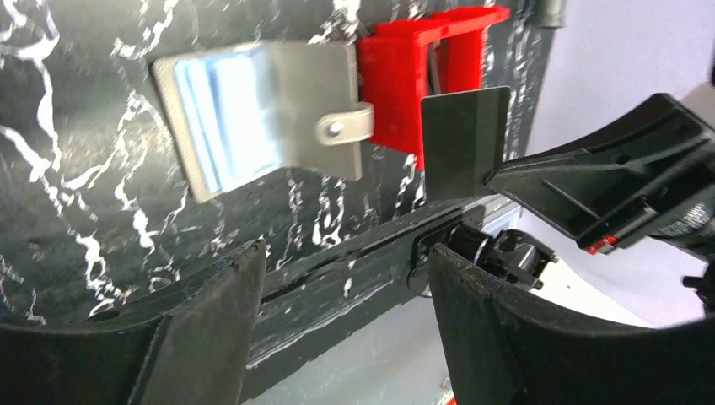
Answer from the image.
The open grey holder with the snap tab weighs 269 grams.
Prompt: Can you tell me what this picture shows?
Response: A robot gripper holds a dark, flat card-like piece above a black marbled surface, where an open grey wallet-like holder and a red holder are sitting.

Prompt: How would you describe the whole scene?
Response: A black surface with white marble-like veins fills much of the view, with an open grey holder with clear sleeves and a snap tab lying next to a red, open-framed object. On the right, a black robotic gripper holds a dark flat piece, and two dark finger shapes show at the bottom edge. A pale floor or wall is visible beyond the surface.

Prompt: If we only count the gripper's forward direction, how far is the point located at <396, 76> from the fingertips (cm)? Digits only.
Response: 20.8

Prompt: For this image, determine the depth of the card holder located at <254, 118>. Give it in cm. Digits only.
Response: 27.4

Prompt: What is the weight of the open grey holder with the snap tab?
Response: 269 grams

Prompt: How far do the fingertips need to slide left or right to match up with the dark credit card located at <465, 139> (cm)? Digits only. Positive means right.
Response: 7.6

